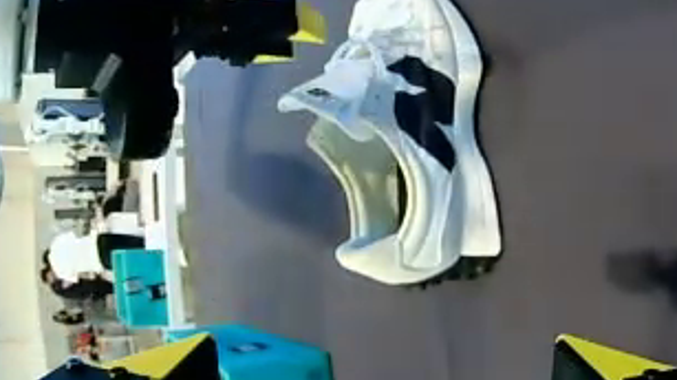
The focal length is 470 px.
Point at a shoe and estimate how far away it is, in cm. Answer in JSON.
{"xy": [393, 100], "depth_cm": 35.1}
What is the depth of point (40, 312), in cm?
623.9
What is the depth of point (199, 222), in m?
1.019
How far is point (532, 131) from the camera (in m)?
0.346
